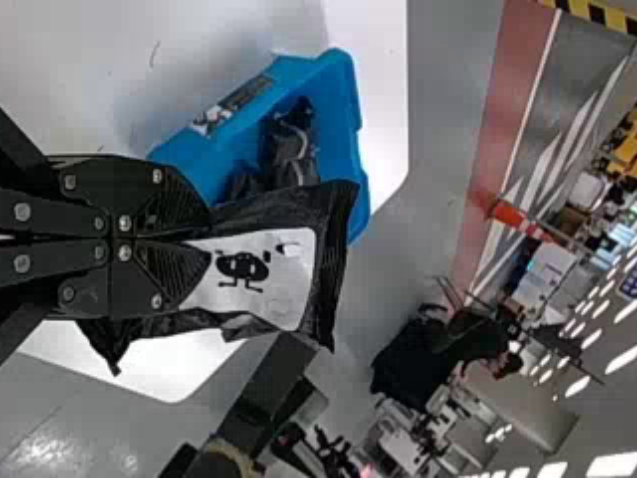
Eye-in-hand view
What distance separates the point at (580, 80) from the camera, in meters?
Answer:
4.635 m
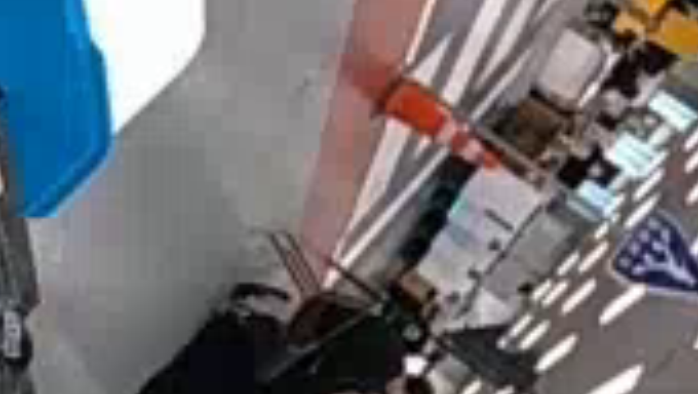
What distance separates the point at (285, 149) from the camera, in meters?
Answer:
4.314 m
